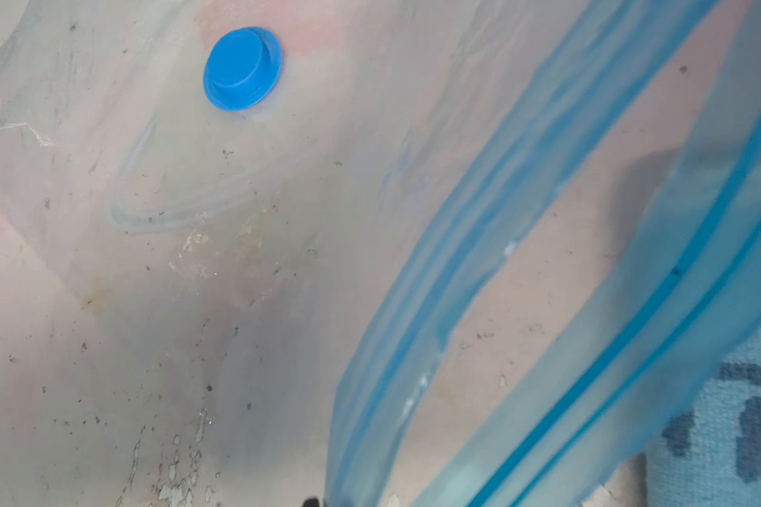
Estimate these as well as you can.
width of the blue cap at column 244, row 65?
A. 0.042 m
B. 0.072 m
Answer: A. 0.042 m
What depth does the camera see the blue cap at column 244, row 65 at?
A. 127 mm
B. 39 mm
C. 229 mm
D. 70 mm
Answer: C. 229 mm
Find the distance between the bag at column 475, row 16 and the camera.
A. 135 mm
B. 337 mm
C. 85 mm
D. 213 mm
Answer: D. 213 mm
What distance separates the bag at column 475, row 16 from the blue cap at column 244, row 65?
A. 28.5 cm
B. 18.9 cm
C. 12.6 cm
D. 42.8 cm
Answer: C. 12.6 cm
